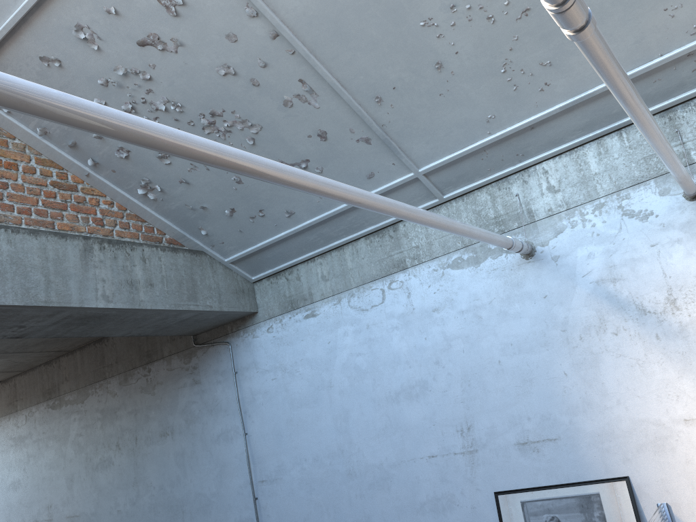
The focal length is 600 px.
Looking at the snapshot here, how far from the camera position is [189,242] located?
6.38 metres

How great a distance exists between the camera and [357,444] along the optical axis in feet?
19.5

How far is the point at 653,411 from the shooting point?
14.6 feet

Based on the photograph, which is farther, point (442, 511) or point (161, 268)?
point (161, 268)

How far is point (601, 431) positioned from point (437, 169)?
8.20 feet

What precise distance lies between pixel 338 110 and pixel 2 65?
8.61 ft

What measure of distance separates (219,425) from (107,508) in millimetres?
2518

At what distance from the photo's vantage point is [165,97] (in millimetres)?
4824

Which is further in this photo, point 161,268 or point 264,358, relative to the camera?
point 264,358

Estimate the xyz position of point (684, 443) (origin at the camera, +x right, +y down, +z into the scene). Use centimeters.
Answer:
(241, 131, 432)

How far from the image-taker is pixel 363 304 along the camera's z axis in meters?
6.04

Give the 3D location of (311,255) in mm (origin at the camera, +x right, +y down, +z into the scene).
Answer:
(-388, -54, 6426)

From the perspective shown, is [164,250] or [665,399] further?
[164,250]

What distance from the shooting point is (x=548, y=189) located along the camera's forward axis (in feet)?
16.6

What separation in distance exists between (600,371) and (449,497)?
1747 millimetres

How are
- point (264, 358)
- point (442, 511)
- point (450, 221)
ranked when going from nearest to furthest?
point (450, 221) < point (442, 511) < point (264, 358)

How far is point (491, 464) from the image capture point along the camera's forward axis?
5.13 metres

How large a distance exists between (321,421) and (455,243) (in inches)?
91.1

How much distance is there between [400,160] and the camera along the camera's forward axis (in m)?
5.22

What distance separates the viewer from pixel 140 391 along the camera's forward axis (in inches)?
315

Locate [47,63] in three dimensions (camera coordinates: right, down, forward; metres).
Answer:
(-2.31, -1.51, 4.62)

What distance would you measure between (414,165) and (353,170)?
545 mm

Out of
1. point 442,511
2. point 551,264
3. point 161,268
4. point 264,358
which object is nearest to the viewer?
point 551,264
